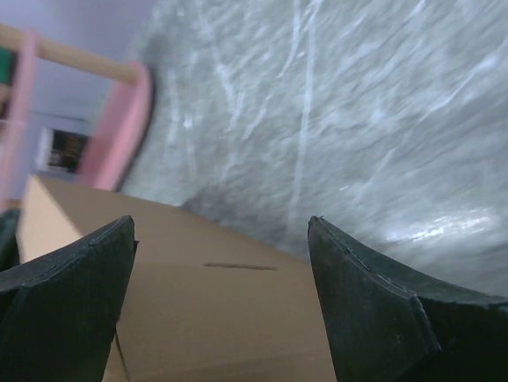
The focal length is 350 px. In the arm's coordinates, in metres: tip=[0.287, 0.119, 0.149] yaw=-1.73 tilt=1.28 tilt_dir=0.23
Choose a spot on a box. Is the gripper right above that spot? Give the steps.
Box: at (221, 317)
Where the gripper would land: (389, 237)
Error right in the image ≈ -0.020 m
Error up in the image ≈ -0.041 m
Image right, in the arm's axes = (cos(yaw), sin(yaw)) = (cos(-1.73), sin(-1.73)) = (-0.159, -0.987)
Image up, in the arm's axes = (-sin(yaw), cos(yaw)) = (0.987, -0.159)
Move = error right × image right + error up × image up = -0.020 × (-0.159, -0.987) + (-0.041) × (0.987, -0.159) = (-0.037, 0.026) m
New position = tip + move = (0.287, 0.119) + (-0.037, 0.026) = (0.250, 0.145) m
Length of the move = √((-0.037)² + 0.026²) = 0.045 m
Lined up (within 0.02 m)? 0.045 ≥ 0.02, so no
